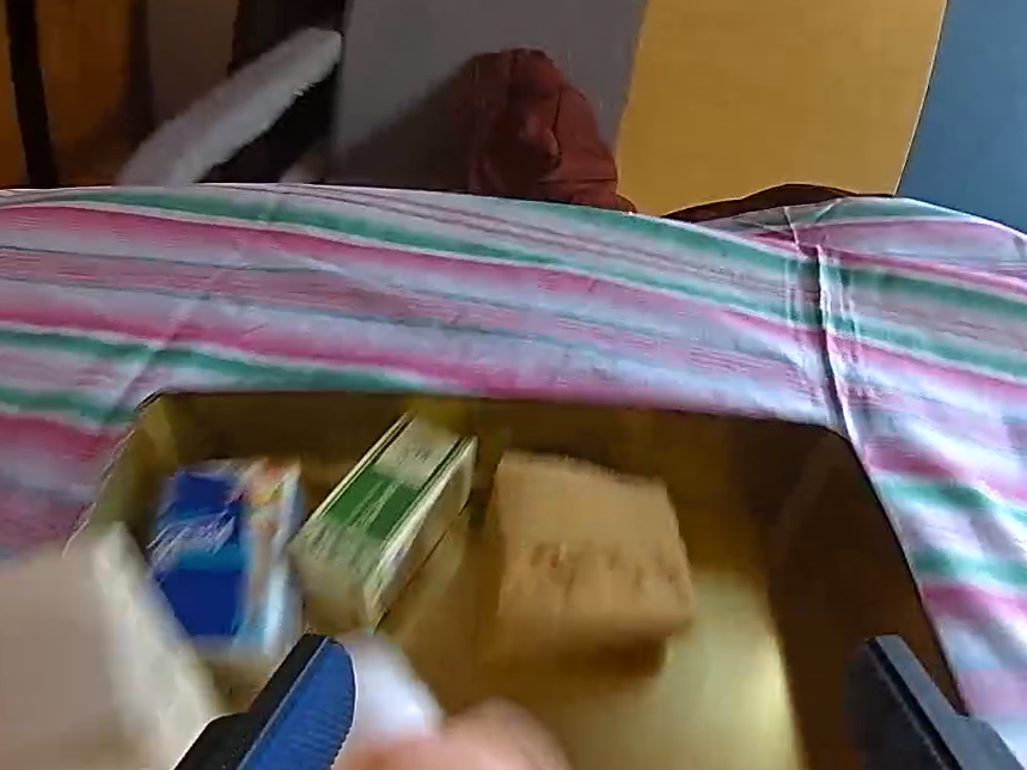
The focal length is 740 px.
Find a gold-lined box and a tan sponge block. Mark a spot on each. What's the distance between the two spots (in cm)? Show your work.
Gold-lined box: pixel (735, 752), depth ≈ 23.7 cm
Tan sponge block: pixel (586, 555), depth ≈ 23.9 cm
Offset in the image plane ≈ 8.8 cm
Depth offset = 23.9 - 23.7 = 0.2 cm
Distance = √(offset in the image plane² + depth offset²) = √(8.8² + 0.2²) = 8.8 cm
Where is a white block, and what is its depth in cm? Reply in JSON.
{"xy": [60, 680], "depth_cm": 11.5}
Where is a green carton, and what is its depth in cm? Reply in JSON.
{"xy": [383, 519], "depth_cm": 23.5}
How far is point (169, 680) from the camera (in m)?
0.127
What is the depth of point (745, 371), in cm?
39.1
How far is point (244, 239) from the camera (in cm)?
40.5
